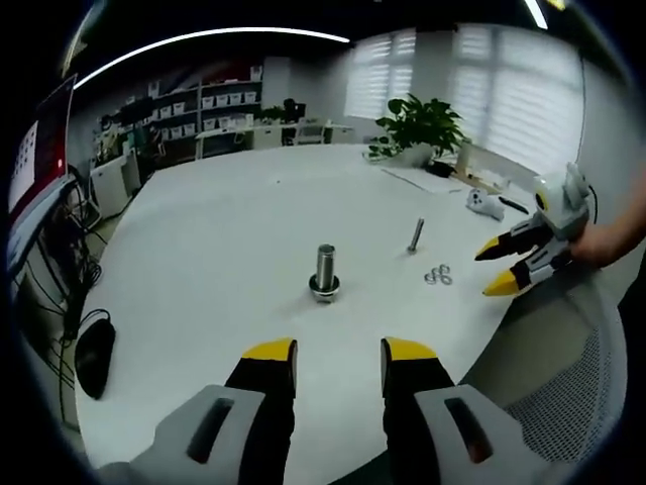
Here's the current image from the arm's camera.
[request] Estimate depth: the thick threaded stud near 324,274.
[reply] Depth: 22.9 centimeters.
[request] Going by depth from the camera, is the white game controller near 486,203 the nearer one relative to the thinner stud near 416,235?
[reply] No.
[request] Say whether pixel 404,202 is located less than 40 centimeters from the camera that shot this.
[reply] No.
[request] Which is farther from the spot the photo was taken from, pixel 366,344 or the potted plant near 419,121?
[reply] The potted plant near 419,121 is deeper.
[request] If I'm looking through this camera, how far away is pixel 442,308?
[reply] 24.5 centimeters or so.
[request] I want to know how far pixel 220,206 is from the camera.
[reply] Maybe 42.9 centimeters.
